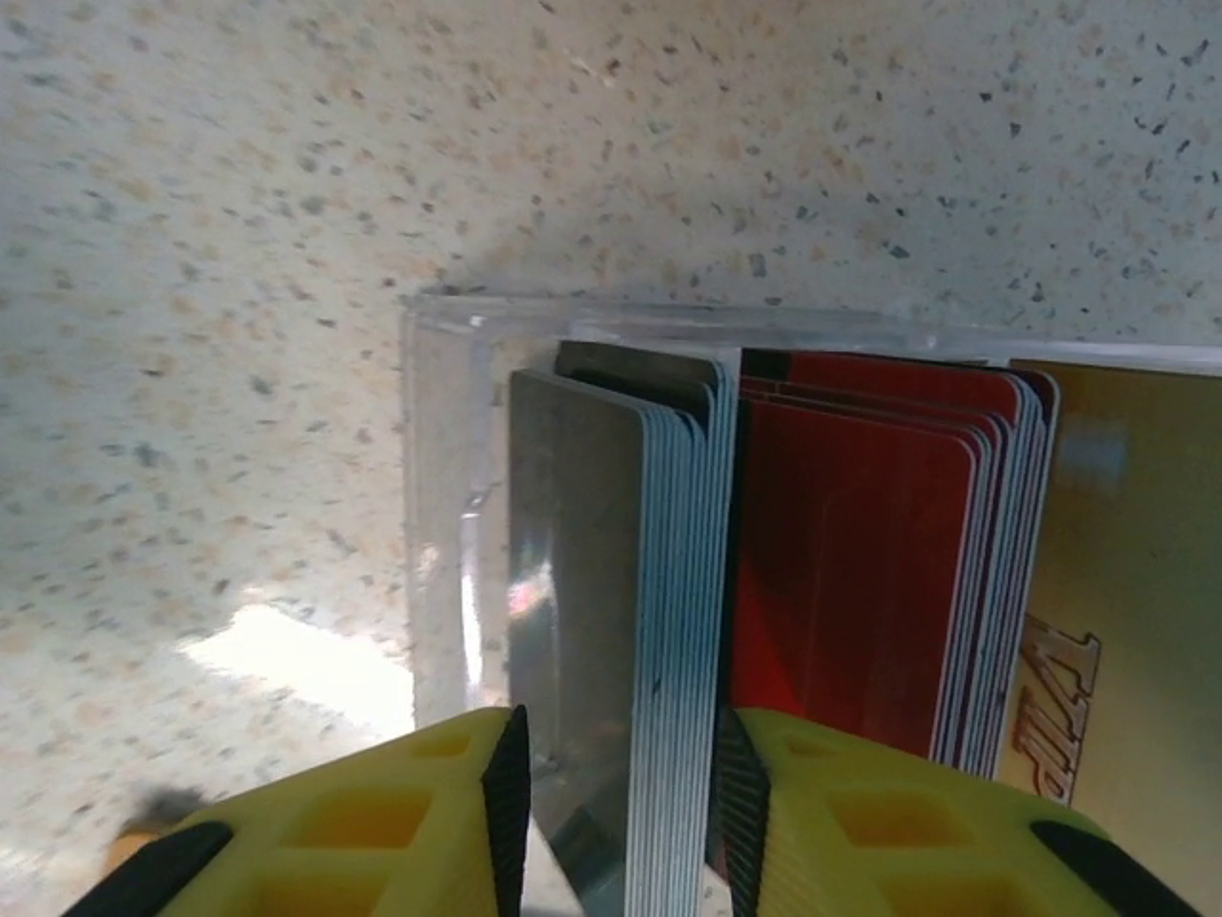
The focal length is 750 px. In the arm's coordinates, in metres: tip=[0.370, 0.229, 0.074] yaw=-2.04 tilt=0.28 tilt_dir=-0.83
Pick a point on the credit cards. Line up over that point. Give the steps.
Credit cards: pixel (669, 535)
Spot straight below the gripper: (619, 716)
Offset right in the picture ≈ 0.006 m
Offset up in the picture ≈ 0.026 m
Picture right, in the arm's axes = (cos(yaw), sin(yaw)) = (cos(-2.04), sin(-2.04)) = (-0.452, -0.892)
Picture up, in the arm's axes = (-sin(yaw), cos(yaw)) = (0.892, -0.452)
Move = offset right * picture right + offset up * picture up = 0.006 * (-0.452, -0.892) + 0.026 * (0.892, -0.452) = (0.020, -0.017) m
Goal = tip + move = (0.370, 0.229) + (0.020, -0.017) = (0.390, 0.212) m
Distance to move = sqrt(0.020^2 + (-0.017)^2) = 0.026 m
Lined up before the move (within 0.02 m)? 0.026 >= 0.02, so no
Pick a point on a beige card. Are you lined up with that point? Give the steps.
Beige card: pixel (1127, 593)
Spot straight below the gripper: (619, 716)
Offset right in the picture ≈ 0.065 m
Offset up in the picture ≈ 0.017 m
Picture right, in the arm's axes = (cos(yaw), sin(yaw)) = (cos(-2.04), sin(-2.04)) = (-0.452, -0.892)
Picture up, in the arm's axes = (-sin(yaw), cos(yaw)) = (0.892, -0.452)
Move = offset right * picture right + offset up * picture up = 0.065 * (-0.452, -0.892) + 0.017 * (0.892, -0.452) = (-0.014, -0.066) m
Goal = tip + move = (0.370, 0.229) + (-0.014, -0.066) = (0.356, 0.163) m
Distance to move = sqrt((-0.014)^2 + (-0.066)^2) = 0.067 m
Lined up (within 0.02 m)? 0.067 >= 0.02, so no
